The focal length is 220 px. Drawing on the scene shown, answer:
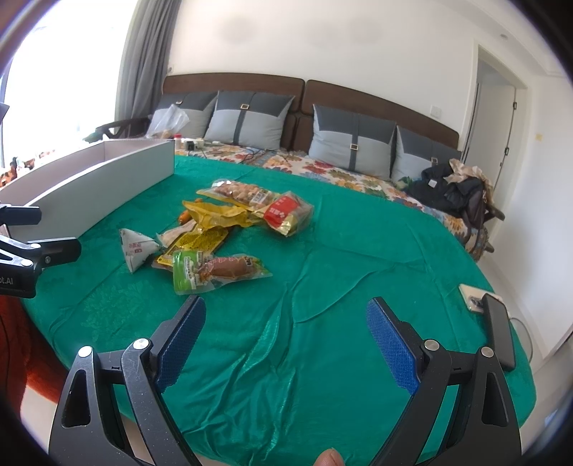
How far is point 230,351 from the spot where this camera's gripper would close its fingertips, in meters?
0.10

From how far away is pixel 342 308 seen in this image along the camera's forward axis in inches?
9.99

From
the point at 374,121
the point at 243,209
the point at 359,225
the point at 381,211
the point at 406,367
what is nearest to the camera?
the point at 406,367

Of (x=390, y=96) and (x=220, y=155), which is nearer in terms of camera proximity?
(x=220, y=155)

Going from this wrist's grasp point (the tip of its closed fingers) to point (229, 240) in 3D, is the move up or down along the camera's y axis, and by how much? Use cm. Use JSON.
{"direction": "up", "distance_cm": 3.2}

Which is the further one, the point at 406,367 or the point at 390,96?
the point at 390,96

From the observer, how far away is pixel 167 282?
23.7cm

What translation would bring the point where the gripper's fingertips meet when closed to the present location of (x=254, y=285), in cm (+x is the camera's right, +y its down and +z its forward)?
(-3.7, 2.2, 13.4)

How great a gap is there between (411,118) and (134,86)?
2.34 meters

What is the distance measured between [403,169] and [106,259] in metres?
1.55

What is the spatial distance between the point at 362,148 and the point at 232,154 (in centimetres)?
80.1

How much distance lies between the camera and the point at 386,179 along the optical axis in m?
1.32

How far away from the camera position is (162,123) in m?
1.33

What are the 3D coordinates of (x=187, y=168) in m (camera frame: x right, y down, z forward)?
(-0.300, -0.214, 0.613)

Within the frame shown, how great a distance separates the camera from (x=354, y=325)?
0.23 meters

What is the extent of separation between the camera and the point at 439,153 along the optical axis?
1181mm

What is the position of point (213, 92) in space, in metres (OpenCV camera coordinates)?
(-0.543, -1.123, 1.381)

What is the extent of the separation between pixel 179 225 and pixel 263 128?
1202mm

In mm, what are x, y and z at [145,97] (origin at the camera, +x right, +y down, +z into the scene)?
(-1283, -1303, 1441)

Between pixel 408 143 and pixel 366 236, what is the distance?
1235 millimetres

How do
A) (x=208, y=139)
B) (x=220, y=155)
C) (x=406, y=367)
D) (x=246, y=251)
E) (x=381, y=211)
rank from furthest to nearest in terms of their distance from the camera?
(x=208, y=139) → (x=220, y=155) → (x=381, y=211) → (x=246, y=251) → (x=406, y=367)

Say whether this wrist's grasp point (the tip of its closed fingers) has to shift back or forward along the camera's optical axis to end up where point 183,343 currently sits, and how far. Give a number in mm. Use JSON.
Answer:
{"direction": "back", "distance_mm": 50}

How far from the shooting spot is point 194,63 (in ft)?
4.53

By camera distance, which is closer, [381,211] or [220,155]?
[381,211]

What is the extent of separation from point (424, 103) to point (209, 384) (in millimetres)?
1951

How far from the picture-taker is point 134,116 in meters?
1.45

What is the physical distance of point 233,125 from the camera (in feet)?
4.38
